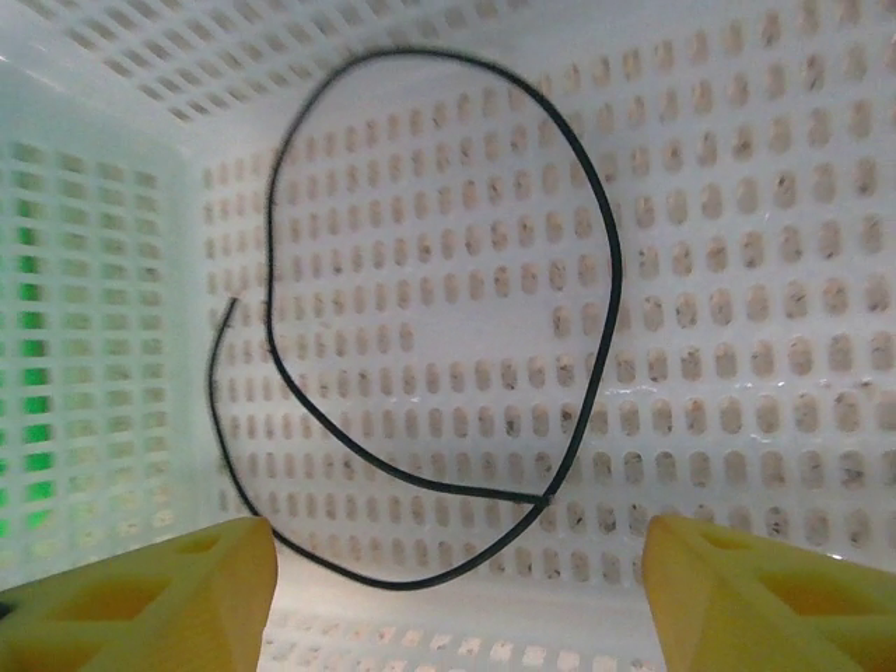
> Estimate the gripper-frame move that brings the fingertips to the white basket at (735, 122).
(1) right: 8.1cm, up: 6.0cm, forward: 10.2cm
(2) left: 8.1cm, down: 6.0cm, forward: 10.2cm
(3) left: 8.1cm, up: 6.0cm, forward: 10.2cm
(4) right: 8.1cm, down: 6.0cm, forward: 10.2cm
(1) right: 8.1cm, up: 6.0cm, forward: 10.2cm
